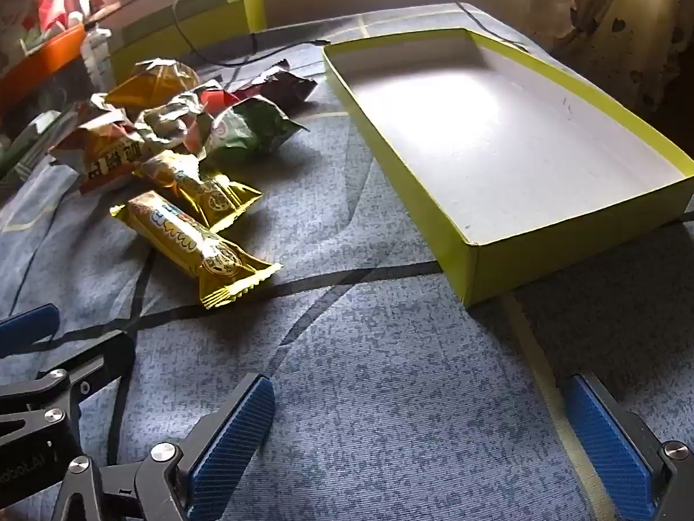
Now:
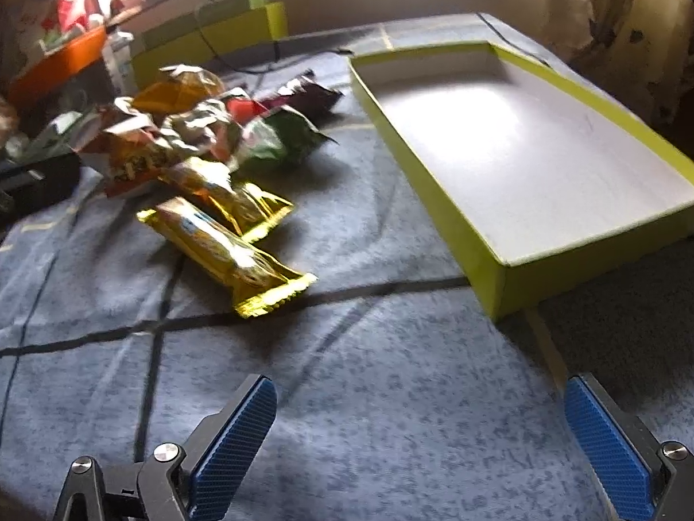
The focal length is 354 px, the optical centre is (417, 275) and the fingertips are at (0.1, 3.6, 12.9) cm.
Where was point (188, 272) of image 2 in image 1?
[158, 266]
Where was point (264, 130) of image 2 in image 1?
[235, 119]
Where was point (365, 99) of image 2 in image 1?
[338, 87]
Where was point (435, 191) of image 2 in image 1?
[407, 178]
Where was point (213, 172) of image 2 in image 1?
[185, 164]
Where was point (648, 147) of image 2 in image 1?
[629, 131]
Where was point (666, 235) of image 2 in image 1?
[648, 219]
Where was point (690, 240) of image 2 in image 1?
[674, 224]
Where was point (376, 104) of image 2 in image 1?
[348, 92]
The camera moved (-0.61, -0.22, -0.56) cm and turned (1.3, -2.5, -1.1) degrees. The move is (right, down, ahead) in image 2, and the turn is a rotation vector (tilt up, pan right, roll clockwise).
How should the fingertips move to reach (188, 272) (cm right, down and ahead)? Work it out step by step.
Match in image 1: (158, 266)
Lens distortion: too large to triangulate
Estimated depth: about 16.1 cm
Right of the camera: about -12.3 cm
Down from the camera: about -0.1 cm
Offset = (right, down, depth) - fingertips = (-12.3, -0.1, 16.1) - (0.1, 3.6, 12.9) = (-12.4, -3.7, 3.2) cm
Between the fingers? no
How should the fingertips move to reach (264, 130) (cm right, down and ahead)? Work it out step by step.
Match in image 1: (235, 119)
Lens distortion: too large to triangulate
Estimated depth: about 19.8 cm
Right of the camera: about -9.8 cm
Down from the camera: about -9.3 cm
Offset = (right, down, depth) - fingertips = (-9.8, -9.3, 19.8) - (0.1, 3.6, 12.9) = (-9.9, -12.9, 6.9) cm
Between the fingers? no
